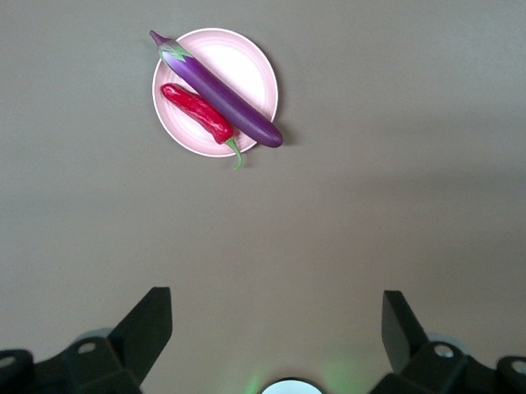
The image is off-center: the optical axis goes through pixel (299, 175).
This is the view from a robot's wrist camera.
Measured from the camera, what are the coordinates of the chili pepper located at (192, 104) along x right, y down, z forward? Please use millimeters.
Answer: (-166, -110, 554)
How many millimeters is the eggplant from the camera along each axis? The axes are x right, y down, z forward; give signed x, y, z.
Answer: (-95, -96, 536)
